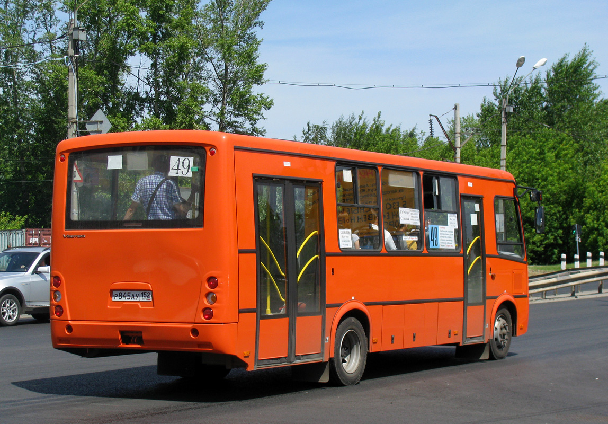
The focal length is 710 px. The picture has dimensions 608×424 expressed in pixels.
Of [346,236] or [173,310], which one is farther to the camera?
[346,236]

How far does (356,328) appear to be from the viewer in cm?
902

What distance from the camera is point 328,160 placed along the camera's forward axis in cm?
886

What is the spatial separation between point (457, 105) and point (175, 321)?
27.3m

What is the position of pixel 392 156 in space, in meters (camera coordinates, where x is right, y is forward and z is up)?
(1.24, 9.91, 0.77)

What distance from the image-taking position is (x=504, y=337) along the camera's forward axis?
12102 mm

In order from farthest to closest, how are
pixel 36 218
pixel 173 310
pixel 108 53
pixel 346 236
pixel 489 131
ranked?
pixel 489 131
pixel 36 218
pixel 108 53
pixel 346 236
pixel 173 310

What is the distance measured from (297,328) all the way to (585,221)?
48306 mm

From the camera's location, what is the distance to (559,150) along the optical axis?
5559cm

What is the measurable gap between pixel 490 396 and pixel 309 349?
7.31ft

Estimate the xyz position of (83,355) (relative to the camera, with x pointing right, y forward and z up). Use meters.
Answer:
(-2.51, 8.06, -1.64)

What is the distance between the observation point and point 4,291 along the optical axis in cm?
1664

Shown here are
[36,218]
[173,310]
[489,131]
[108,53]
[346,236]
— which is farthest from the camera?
[489,131]

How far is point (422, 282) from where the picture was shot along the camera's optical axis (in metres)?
10.3

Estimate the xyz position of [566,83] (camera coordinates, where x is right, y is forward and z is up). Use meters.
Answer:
(26.20, 70.62, 12.79)

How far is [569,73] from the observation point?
70188mm

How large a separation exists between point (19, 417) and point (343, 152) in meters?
4.85

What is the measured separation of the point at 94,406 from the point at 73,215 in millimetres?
2128

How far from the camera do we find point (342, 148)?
29.8 feet

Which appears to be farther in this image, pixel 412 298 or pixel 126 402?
pixel 412 298

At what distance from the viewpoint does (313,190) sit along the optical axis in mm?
8594

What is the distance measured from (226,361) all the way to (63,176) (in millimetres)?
2879

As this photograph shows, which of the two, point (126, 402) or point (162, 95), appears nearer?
point (126, 402)
